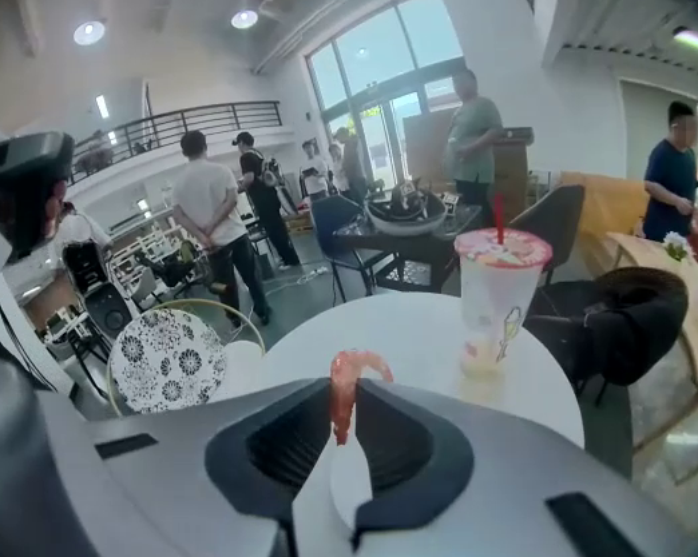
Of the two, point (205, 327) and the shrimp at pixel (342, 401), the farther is point (205, 327).
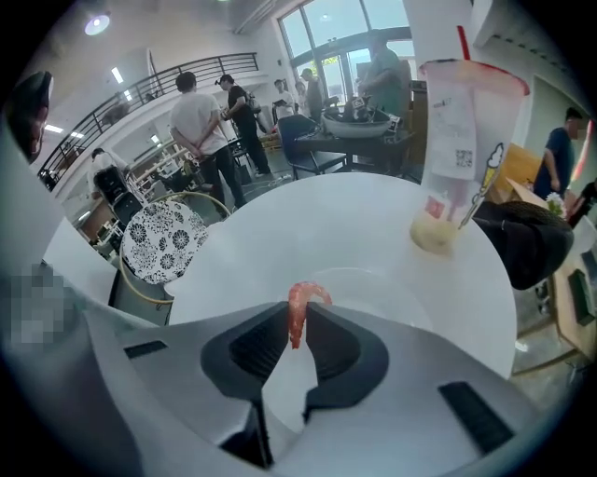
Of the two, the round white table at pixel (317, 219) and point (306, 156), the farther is point (306, 156).
